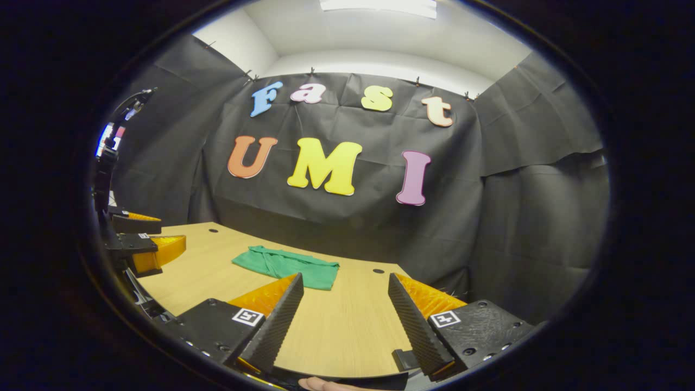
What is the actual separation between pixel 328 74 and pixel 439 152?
1056 millimetres

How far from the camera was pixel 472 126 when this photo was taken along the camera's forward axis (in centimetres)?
85.4

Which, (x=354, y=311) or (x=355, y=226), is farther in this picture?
(x=355, y=226)

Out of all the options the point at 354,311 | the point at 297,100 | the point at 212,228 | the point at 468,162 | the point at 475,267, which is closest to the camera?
the point at 354,311

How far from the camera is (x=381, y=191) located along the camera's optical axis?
839 mm

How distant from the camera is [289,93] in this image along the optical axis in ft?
3.248

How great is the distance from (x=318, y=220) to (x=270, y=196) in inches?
11.85

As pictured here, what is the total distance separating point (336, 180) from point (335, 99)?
0.648m

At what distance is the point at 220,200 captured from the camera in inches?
33.50

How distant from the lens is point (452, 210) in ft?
2.675

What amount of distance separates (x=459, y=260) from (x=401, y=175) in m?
0.621

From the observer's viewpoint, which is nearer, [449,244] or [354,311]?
[354,311]

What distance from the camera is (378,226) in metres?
0.851

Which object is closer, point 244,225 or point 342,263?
point 342,263

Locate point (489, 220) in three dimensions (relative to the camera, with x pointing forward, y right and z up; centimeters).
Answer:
(68.5, 73.3, -12.1)

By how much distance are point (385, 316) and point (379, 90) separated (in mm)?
1369

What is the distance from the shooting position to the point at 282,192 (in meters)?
0.866

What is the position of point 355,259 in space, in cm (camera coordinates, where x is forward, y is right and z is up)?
(86.1, 3.5, -35.2)

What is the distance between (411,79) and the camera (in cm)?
96.8

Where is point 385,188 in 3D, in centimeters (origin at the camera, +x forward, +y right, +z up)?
(83.8, 18.0, 6.5)

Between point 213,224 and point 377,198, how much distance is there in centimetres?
99.0

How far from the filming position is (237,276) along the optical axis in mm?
412

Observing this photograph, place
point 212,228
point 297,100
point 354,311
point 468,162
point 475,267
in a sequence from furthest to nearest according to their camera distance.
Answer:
point 297,100, point 468,162, point 212,228, point 475,267, point 354,311
